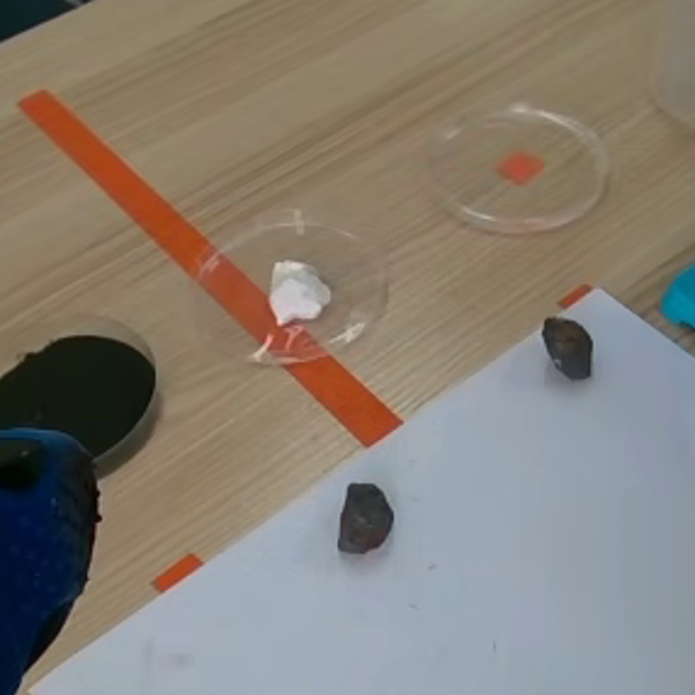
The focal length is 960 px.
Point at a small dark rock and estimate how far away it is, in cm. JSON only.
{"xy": [365, 513], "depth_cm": 35.7}
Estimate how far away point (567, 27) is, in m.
0.56
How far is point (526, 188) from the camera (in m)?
0.48
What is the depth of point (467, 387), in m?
0.41
